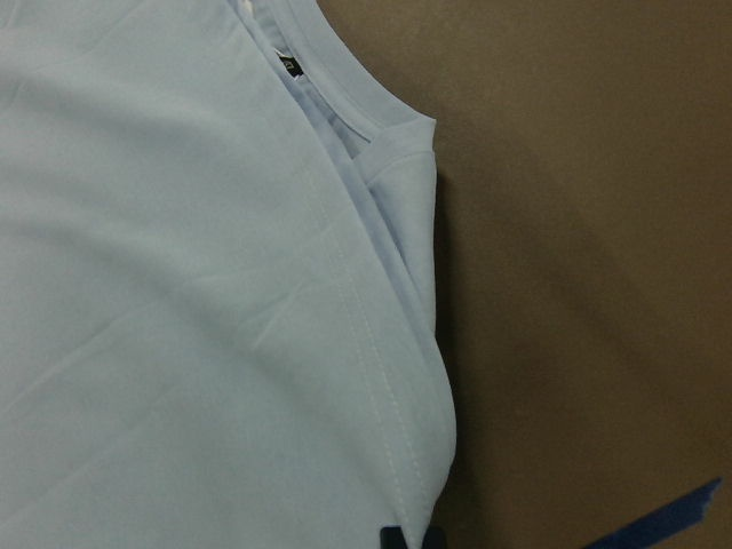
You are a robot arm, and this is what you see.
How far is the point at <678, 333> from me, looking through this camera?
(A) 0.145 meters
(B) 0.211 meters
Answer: B
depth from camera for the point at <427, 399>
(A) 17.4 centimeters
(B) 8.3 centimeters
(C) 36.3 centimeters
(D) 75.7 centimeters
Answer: A
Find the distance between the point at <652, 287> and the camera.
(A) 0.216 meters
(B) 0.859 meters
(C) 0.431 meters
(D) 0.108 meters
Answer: A
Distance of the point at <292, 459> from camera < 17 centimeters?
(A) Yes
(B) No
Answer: B
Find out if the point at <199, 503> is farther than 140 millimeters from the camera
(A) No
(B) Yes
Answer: B
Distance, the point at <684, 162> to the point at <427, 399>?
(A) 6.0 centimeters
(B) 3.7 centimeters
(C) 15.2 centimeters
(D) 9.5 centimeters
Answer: C
